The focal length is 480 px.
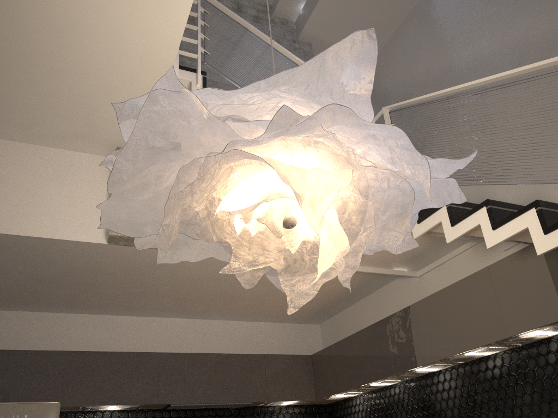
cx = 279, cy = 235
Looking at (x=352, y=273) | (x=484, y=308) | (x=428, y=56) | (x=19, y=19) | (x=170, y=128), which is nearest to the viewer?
(x=170, y=128)

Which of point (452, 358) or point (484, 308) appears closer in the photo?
point (484, 308)

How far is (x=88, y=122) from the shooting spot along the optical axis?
12.3ft

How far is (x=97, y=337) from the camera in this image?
5265 mm

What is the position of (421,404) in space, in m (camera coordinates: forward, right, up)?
(4.47, 1.32, -1.56)

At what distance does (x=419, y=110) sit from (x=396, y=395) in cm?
283

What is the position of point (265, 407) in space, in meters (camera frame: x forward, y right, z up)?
(5.66, -0.16, -2.02)

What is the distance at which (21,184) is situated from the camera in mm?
3740

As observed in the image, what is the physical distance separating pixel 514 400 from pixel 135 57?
3628 mm

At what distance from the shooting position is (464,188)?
169 inches

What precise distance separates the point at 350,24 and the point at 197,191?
4800 mm

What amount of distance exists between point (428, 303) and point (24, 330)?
13.2ft

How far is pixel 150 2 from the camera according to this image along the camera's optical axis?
284 centimetres

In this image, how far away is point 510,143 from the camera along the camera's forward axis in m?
2.71

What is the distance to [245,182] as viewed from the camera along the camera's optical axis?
54.2 inches

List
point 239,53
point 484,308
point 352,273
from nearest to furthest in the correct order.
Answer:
point 352,273, point 484,308, point 239,53

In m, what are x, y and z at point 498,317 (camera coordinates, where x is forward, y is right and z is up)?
(3.37, 1.53, -0.57)

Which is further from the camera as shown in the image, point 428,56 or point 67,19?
point 428,56

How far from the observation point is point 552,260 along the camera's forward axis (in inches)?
122

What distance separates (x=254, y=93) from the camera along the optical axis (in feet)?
4.22

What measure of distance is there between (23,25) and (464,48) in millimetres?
3668

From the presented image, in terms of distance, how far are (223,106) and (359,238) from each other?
64cm

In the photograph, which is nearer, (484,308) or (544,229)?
(544,229)
